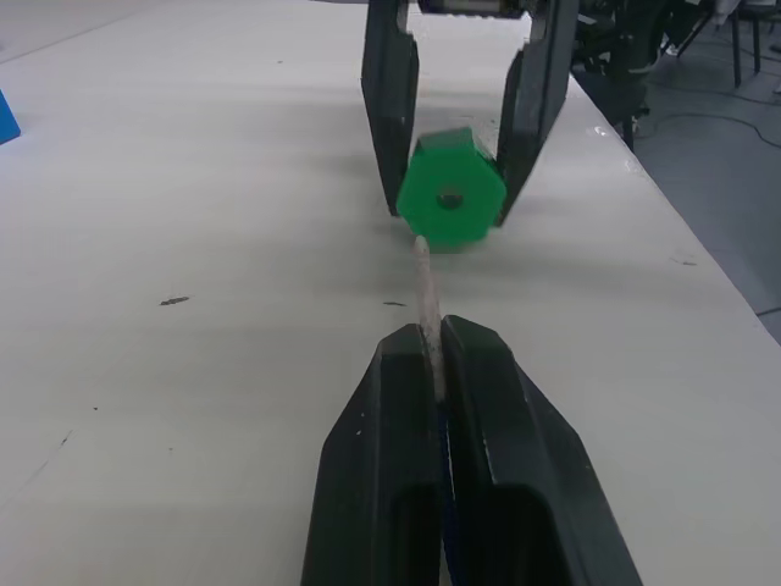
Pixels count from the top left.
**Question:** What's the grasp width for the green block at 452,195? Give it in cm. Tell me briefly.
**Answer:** The green block at 452,195 is approximately 2.8 cm in width.

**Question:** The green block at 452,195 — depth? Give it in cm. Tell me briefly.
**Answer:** The camera is separated from the green block at 452,195 by 13.6 cm.

